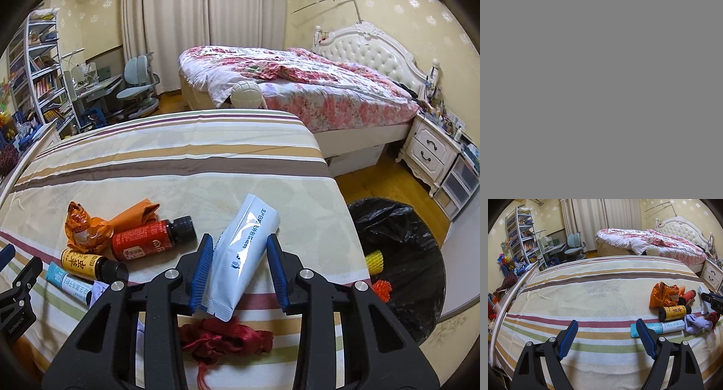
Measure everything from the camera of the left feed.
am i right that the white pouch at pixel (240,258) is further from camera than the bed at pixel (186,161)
nope
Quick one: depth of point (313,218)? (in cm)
about 16.1 cm
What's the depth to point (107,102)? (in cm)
about 191.2 cm
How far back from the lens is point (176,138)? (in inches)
about 10.1 in
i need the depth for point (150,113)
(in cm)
about 193.1 cm
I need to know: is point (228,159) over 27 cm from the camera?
nope
